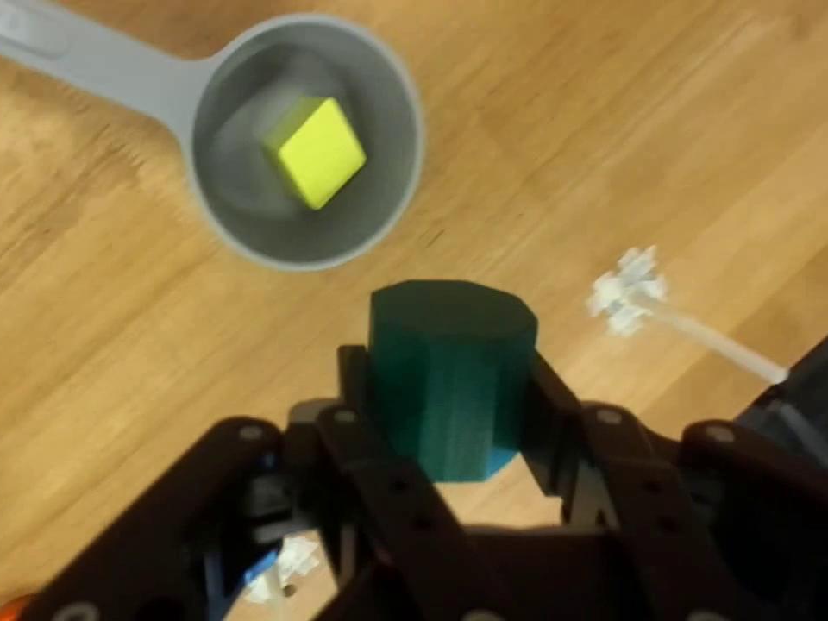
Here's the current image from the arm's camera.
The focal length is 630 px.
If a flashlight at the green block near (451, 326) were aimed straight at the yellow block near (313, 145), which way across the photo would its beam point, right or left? Left
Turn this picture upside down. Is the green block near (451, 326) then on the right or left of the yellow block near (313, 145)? Left
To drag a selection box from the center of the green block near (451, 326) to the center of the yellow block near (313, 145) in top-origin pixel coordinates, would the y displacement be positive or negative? Negative
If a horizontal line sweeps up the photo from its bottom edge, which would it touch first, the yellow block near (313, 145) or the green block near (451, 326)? The green block
